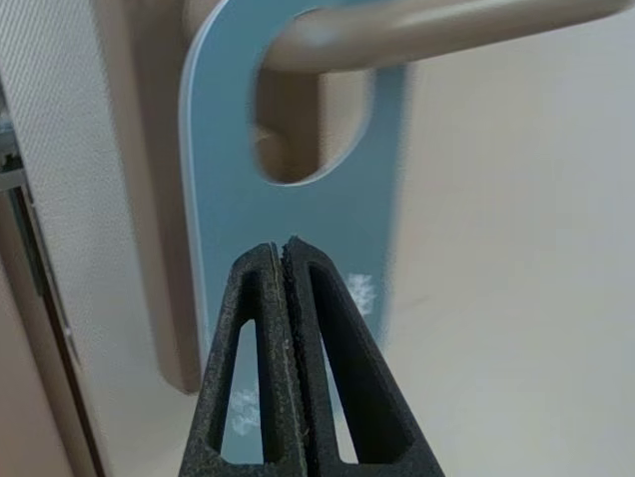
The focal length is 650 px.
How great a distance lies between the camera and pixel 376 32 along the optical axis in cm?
17.0

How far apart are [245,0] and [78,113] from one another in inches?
3.16

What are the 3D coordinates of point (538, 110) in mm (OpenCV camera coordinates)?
(104, -60, 334)

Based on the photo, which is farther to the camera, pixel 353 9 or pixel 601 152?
pixel 601 152

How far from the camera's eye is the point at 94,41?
206mm

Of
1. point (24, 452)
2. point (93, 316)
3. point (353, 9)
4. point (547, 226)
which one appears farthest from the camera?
point (547, 226)

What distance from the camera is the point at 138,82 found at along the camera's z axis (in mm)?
206

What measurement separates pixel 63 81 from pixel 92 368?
0.122 meters

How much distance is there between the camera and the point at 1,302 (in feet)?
0.874

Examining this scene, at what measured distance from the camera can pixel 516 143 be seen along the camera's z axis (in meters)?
0.340

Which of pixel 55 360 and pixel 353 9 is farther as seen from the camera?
pixel 55 360

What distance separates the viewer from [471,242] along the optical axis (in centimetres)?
36.0

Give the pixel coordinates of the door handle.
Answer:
(460, 14)

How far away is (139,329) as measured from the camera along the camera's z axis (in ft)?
0.877

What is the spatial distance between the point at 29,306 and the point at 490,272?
24.8cm

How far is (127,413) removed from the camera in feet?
0.939

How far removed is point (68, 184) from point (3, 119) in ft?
0.100

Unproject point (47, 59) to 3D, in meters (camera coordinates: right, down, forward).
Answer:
(-0.085, -0.057, 0.200)
